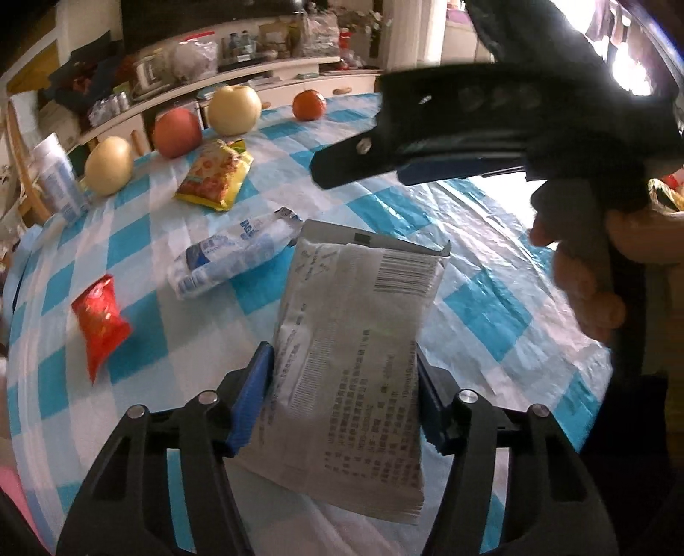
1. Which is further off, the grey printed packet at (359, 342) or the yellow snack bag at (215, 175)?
The yellow snack bag.
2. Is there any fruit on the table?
Yes, there is
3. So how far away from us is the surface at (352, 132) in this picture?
31.8 centimeters.
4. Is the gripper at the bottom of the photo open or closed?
Open
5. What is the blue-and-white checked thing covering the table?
A tablecloth
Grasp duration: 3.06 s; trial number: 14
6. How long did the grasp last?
The grasp lasted 3.06 s.
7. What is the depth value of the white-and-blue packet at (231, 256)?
14.8 centimeters.
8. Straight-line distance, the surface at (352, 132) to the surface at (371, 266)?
28.0 centimeters.
